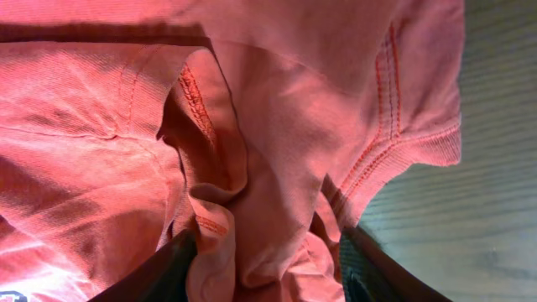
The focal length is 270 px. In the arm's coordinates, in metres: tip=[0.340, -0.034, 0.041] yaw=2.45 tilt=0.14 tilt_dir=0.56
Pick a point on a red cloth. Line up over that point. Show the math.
Red cloth: pixel (221, 117)
Where the gripper would land: (268, 208)
Offset right in the image ≈ -0.022 m
Offset up in the image ≈ 0.030 m
Image right, in the arm's axes = (cos(yaw), sin(yaw)) = (cos(2.45), sin(2.45)) = (-0.770, 0.638)
Image up, in the arm's axes = (-sin(yaw), cos(yaw)) = (-0.638, -0.770)
Move = offset right * image right + offset up * image up = -0.022 * (-0.770, 0.638) + 0.030 * (-0.638, -0.770) = (-0.002, -0.037) m
New position = tip + move = (0.340, -0.034) + (-0.002, -0.037) = (0.338, -0.071) m
Length of the move = sqrt((-0.002)^2 + (-0.037)^2) = 0.037 m
Lined up before moving (within 0.02 m)? 0.037 >= 0.02, so no
